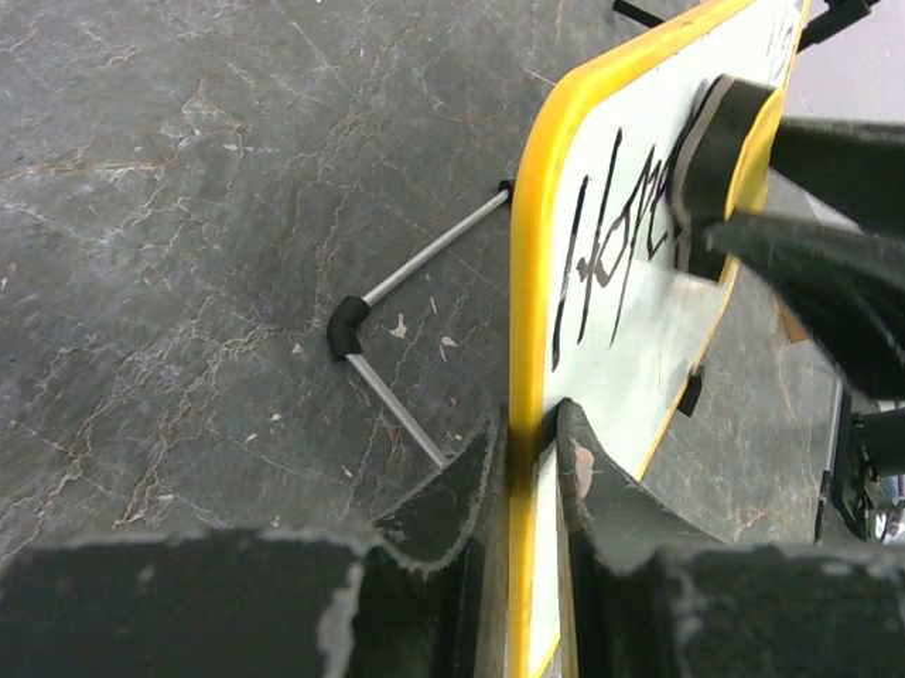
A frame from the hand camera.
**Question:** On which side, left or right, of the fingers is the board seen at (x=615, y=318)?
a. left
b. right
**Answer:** b

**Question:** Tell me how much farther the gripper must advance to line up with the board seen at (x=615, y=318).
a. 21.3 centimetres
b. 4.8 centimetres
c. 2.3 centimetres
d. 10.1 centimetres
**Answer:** c

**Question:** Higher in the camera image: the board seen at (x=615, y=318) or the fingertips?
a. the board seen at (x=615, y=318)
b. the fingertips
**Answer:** a

